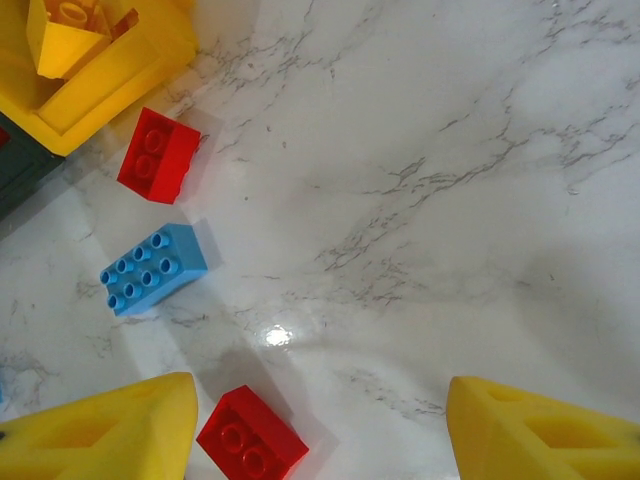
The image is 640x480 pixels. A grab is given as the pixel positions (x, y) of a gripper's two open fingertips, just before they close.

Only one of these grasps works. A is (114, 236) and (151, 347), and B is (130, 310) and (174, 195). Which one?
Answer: A

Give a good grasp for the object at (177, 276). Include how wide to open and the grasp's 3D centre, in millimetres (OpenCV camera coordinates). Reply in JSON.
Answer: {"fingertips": [[146, 233], [172, 312]], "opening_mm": 54, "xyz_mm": [-99, 18, 242]}

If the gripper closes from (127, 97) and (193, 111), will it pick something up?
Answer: No

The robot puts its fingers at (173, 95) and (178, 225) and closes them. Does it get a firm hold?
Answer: No

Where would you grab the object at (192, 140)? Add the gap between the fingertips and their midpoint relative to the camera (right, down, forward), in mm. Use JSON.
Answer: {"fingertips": [[149, 204], [185, 112]], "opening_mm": 62, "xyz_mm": [-95, -52, 244]}

